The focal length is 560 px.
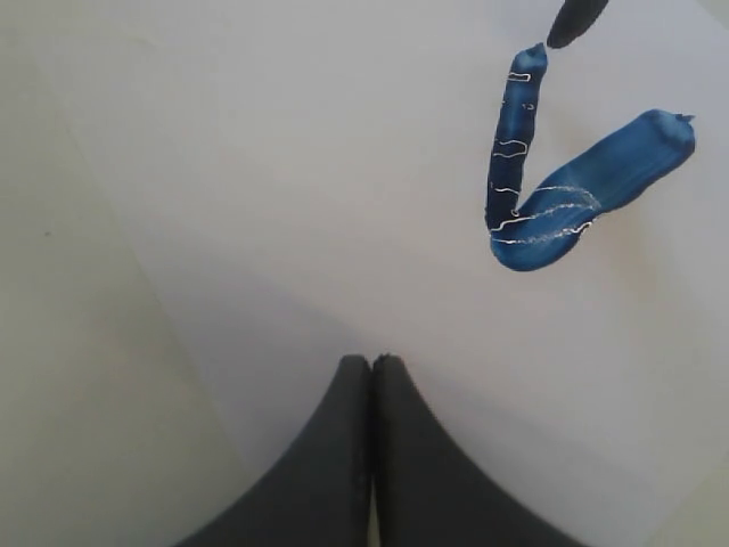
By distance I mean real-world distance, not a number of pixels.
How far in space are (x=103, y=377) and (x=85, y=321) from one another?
0.047ft

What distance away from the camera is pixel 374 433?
0.093 m

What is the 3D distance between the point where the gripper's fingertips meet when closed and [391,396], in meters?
0.025

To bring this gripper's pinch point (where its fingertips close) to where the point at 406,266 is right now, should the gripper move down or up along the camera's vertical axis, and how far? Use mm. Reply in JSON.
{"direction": "up", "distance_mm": 27}

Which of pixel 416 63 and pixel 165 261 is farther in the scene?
pixel 416 63

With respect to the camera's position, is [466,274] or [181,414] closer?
[181,414]

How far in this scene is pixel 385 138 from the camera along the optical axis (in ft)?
0.584

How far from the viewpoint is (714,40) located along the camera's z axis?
25.5 cm

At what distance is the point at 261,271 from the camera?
14.4 centimetres

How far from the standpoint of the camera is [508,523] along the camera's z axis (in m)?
0.063

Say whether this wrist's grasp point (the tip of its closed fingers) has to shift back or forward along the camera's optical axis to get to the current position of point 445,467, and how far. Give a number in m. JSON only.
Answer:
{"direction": "back", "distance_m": 0.044}

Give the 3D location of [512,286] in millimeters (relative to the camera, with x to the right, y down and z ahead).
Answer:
(43, 11, 160)

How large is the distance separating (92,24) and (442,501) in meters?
0.173

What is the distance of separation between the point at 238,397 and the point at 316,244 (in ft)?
0.149

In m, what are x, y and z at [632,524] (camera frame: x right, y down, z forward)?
(0.062, 0.064, 0.131)

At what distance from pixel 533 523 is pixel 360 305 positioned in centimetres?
8.6

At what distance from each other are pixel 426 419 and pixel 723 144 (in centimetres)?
19.2

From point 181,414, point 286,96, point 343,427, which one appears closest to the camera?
point 343,427

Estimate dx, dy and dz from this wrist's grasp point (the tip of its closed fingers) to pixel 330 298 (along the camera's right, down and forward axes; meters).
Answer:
(-0.010, -0.019, 0.025)

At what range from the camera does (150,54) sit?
0.570 feet

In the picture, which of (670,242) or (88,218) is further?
(670,242)

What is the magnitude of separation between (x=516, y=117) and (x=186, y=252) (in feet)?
0.402

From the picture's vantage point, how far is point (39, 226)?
138mm

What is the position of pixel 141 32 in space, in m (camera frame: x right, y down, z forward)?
(-0.069, -0.068, 0.177)

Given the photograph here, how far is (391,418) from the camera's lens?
89mm

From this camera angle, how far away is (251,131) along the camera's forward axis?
16.7cm

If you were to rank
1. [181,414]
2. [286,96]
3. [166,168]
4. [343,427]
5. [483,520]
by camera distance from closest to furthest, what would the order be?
[483,520]
[343,427]
[181,414]
[166,168]
[286,96]
